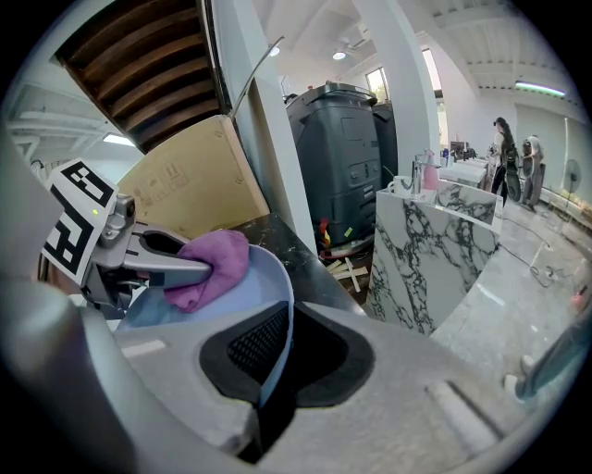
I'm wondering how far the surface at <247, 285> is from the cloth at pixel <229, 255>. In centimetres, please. About 4.3cm
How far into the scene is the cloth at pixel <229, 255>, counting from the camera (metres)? About 0.165m
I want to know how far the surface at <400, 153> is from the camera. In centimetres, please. About 74.1cm
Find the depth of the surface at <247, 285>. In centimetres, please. About 15.6cm
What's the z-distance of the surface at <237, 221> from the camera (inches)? About 15.8in
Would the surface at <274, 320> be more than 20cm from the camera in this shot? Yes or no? No
